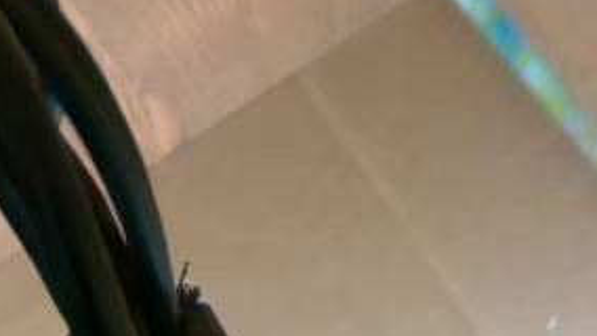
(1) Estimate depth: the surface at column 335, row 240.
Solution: Around 861 millimeters.
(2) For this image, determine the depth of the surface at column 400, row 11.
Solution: Around 892 millimeters.
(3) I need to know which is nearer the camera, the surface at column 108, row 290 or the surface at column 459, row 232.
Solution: The surface at column 108, row 290.
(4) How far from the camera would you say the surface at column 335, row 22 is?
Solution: Around 793 millimeters.
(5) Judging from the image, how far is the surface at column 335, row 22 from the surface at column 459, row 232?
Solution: Around 286 millimeters.
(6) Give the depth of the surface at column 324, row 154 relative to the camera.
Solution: Around 874 millimeters.
